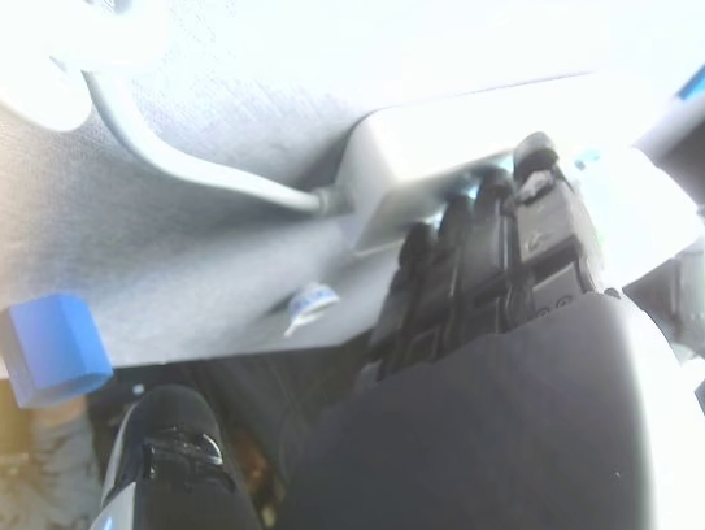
| the surface at x=486, y=48-the surface at x=59, y=195 closer to camera | the surface at x=59, y=195 |
| the surface at x=370, y=8-the surface at x=29, y=344 closer to camera | the surface at x=370, y=8 |
| the surface at x=111, y=253-the surface at x=340, y=29 closer to camera | the surface at x=340, y=29 |
| the surface at x=486, y=48 to the surface at x=111, y=253 dist | 6 in |
| distance camera to the surface at x=151, y=226 | 6 in |
